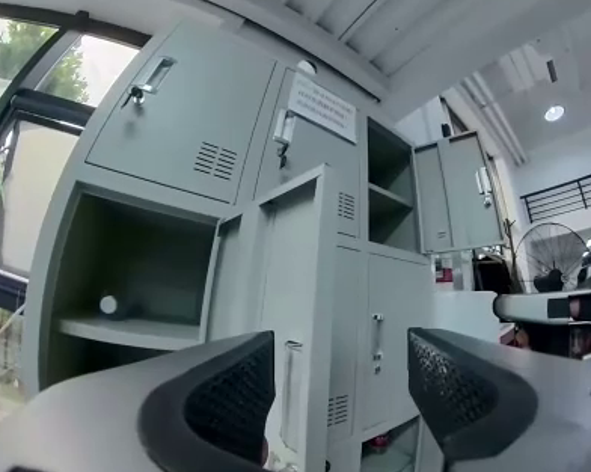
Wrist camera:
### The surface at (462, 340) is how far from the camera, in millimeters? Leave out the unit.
65

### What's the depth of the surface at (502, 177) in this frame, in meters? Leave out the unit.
4.10

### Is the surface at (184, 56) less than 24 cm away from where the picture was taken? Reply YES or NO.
NO

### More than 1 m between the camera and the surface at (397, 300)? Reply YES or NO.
NO

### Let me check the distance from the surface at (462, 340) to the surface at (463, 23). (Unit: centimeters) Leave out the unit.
185

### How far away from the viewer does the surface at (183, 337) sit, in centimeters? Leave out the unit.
33

